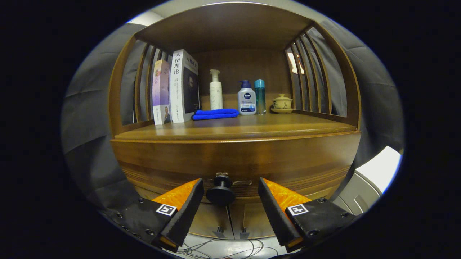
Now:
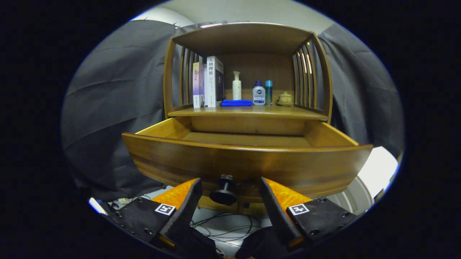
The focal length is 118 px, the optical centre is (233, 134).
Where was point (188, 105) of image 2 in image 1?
[148, 122]
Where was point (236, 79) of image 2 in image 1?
[214, 80]
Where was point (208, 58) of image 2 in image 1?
[174, 53]
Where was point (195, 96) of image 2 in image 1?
[155, 108]
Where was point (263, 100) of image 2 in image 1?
[253, 107]
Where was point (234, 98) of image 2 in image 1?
[212, 106]
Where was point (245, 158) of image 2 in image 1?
moved
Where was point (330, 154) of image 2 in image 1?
moved
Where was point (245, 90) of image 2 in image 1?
[227, 96]
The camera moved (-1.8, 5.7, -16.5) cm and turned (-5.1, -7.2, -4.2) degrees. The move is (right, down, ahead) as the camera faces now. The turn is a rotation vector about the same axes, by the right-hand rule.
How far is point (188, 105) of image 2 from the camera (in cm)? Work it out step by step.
Match in image 1: (148, 122)
Lens distortion: too large to triangulate
Estimated depth ≈ 50.1 cm
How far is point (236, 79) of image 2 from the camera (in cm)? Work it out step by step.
Match in image 1: (214, 80)
Lens distortion: too large to triangulate
Estimated depth ≈ 51.6 cm
